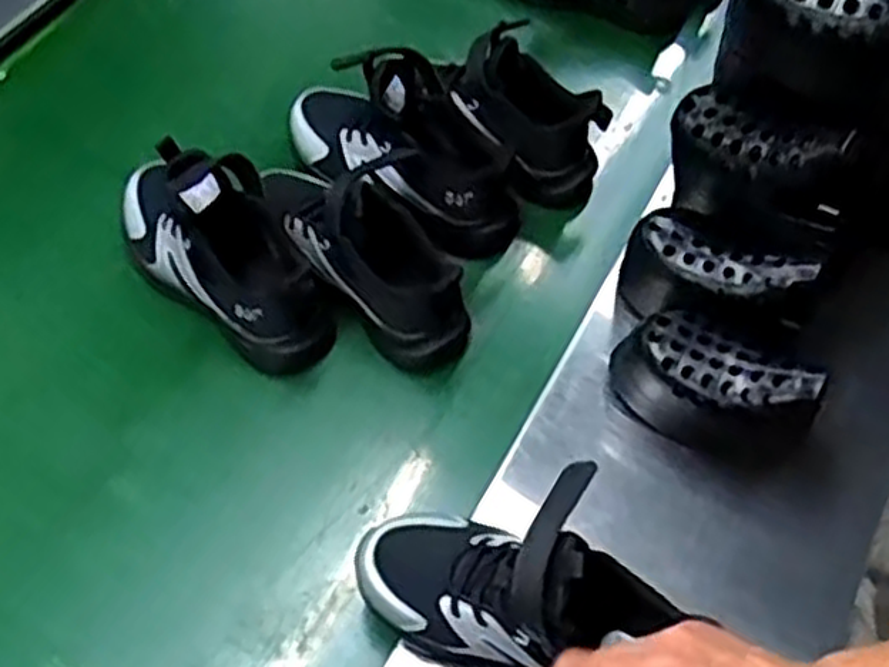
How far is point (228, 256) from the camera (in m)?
0.65
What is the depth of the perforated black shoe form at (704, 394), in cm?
62.3
